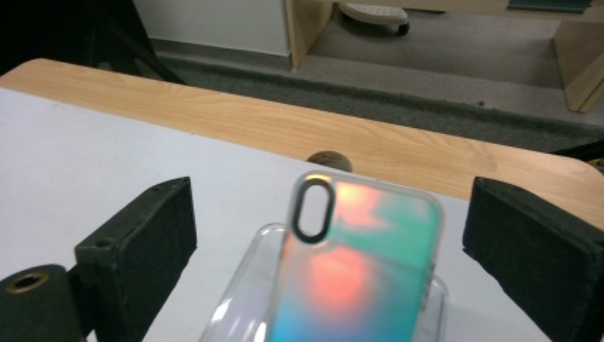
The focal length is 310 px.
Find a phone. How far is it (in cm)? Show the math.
Position in the image: (361, 238)
Edge pixels: (281, 252), (429, 283)
Size in the image = sqrt((429 - 281)^2 + (283 - 252)^2) = 151 px
Real size ≈ 7.1 cm
Distance = focal length * real size / size in the image = 310 * 7.1 / 151 = 14.6 cm
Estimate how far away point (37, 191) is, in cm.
30.0
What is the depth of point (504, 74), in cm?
135.5
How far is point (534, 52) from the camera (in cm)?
145.2
